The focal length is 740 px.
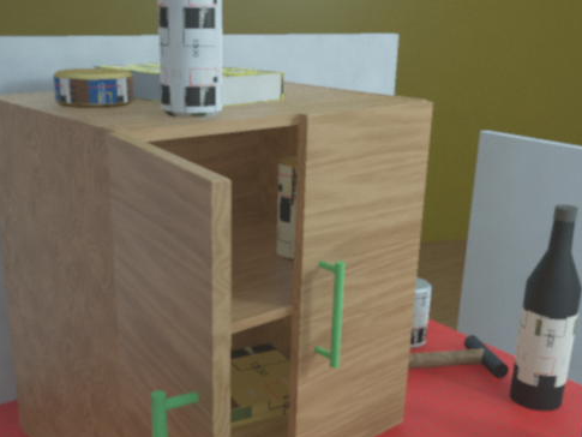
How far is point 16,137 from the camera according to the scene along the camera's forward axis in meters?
0.817

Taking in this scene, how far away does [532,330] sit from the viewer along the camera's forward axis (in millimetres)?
1065

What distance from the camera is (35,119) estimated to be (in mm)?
770

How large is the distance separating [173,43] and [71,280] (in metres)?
0.268

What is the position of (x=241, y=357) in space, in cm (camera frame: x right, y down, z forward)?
(-7.7, 21.6, 113.4)

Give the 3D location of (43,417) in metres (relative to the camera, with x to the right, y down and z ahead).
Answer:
(-0.314, 0.252, 0.912)

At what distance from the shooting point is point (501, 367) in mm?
1175

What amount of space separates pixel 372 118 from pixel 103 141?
0.321 meters

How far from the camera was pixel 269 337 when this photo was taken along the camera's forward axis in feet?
4.035

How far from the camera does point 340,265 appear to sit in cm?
81.6

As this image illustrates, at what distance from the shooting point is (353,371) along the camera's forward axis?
932 millimetres

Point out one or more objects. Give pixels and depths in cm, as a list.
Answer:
- bottle [549, 321]: 104.8 cm
- jar [190, 34]: 71.1 cm
- can [94, 88]: 77.9 cm

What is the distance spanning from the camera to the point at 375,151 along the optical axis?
2.836ft
